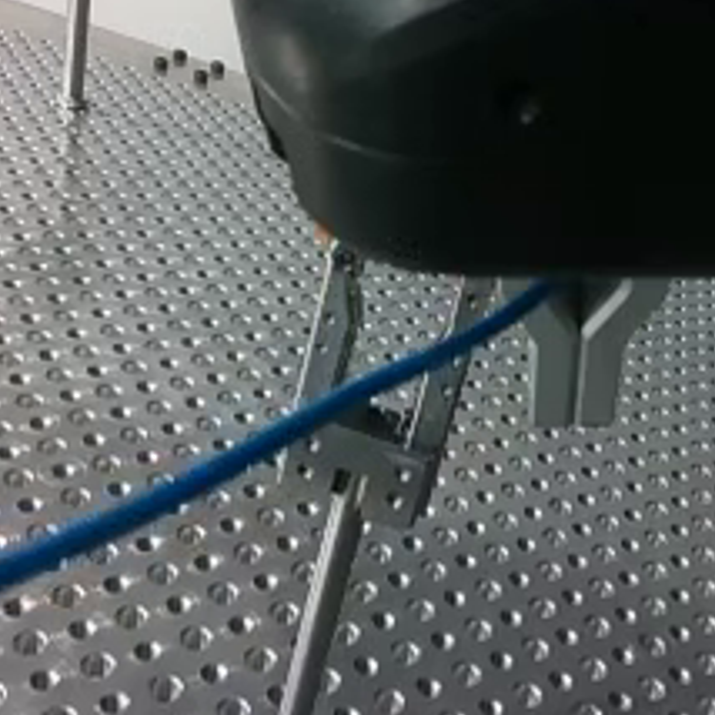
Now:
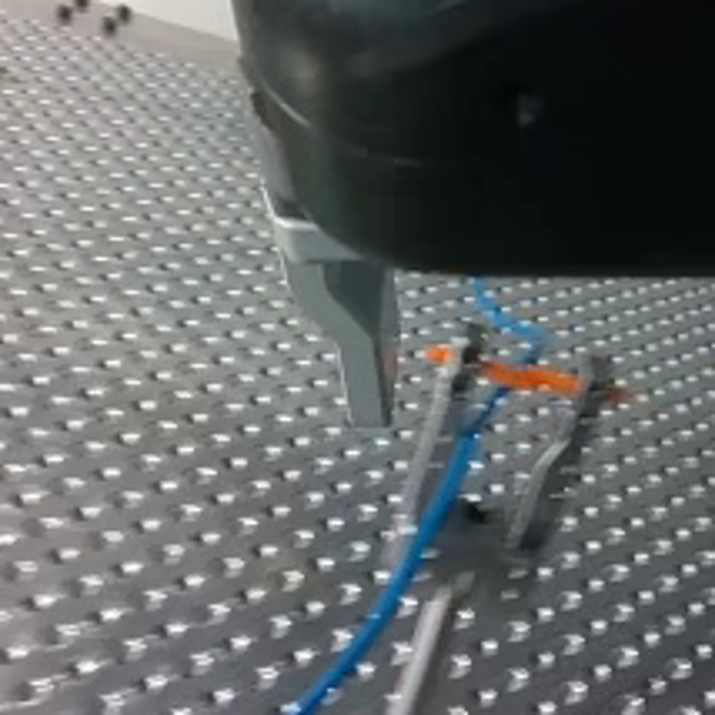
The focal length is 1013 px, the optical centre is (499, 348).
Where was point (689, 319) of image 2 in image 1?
out of view
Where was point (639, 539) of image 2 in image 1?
[633, 596]
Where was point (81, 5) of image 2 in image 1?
[179, 59]
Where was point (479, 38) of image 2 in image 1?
on the gripper
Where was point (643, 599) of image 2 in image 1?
[630, 652]
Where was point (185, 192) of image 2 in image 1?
[240, 224]
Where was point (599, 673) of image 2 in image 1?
out of view
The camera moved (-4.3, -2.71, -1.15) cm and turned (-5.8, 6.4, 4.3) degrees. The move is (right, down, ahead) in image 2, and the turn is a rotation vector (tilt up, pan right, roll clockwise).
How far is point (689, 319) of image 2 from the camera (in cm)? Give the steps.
Match in image 1: out of view, so can't triangulate
Estimated depth ≈ 57.5 cm
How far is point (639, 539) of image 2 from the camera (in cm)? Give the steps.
Match in image 1: (633, 596)
Lens distortion: small
With the camera's turn undone = (633, 596) rotated by (5.8, -6.4, -4.3) degrees = (532, 482)
Shift in x = 532 - 639 = -107 px
Pixels from centre = 532 - 499 = 33 px
Depth = (focal length × move right - pixels from centre × move ahead) / shift = (1013 × (-4.3) - 33 × (-1.15)) / (-107) = (-4355.9 - (-37.95)) / (-107) = -4317.95 / (-107) = 40.4 cm
